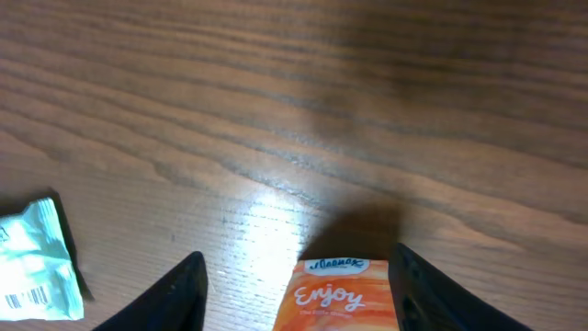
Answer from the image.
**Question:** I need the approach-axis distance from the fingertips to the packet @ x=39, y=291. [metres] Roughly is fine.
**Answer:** 0.07 metres

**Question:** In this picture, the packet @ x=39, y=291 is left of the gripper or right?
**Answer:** left

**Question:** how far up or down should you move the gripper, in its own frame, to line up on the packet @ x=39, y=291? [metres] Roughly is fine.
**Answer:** 0.09 metres down

